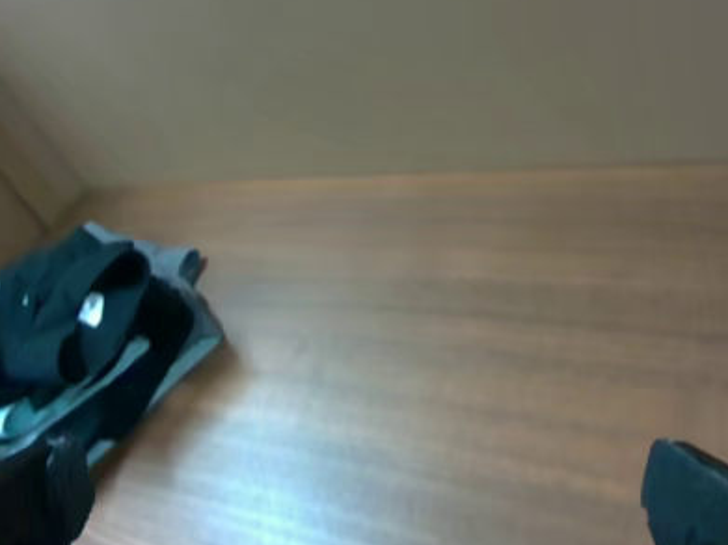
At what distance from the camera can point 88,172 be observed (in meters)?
1.08

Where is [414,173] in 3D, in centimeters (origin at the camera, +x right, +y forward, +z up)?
(6.7, 79.5, 13.1)

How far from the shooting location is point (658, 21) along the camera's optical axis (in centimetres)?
53.2

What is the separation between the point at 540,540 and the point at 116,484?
1.371ft

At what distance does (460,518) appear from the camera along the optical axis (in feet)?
1.57

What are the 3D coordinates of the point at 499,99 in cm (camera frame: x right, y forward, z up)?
(15.0, 65.8, 19.1)

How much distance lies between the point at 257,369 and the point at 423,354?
186 mm

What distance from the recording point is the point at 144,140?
94.8 cm

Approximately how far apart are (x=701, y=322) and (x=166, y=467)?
51.9 cm

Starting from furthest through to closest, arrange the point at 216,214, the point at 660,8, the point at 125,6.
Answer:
the point at 216,214 → the point at 125,6 → the point at 660,8

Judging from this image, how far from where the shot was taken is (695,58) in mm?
546

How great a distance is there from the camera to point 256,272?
30.38 inches

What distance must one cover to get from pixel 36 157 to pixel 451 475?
35.88 inches

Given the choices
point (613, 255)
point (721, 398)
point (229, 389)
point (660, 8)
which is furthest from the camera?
point (229, 389)

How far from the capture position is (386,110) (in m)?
0.73

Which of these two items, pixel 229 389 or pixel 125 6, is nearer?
pixel 229 389

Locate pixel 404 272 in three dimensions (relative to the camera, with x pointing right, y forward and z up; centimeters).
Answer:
(4.6, 67.9, 0.0)

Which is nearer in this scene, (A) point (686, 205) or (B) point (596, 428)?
(B) point (596, 428)

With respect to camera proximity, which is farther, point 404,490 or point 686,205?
point 686,205

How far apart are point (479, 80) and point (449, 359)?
30.2cm

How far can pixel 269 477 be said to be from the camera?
56.5 cm

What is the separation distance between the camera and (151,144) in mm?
945

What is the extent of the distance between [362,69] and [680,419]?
481mm
